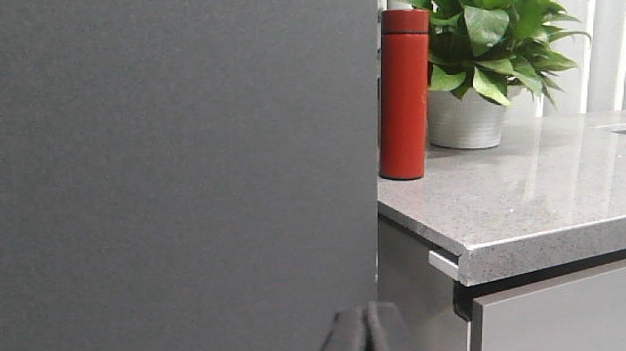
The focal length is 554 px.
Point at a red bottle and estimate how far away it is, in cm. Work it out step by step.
Location: (403, 93)
Edges: (403, 179), (405, 9)
Apparent span = sqrt((405 - 403)**2 + (179 - 9)**2) = 170 px
Physical span ~ 23.0 cm
Depth = focal length * physical span / apparent span = 554 * 23.0 / 170 = 75.0 cm
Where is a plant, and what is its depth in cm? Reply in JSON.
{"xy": [482, 33], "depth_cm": 85.1}
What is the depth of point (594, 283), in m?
0.66
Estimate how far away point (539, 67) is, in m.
1.01
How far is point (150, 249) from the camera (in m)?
0.36
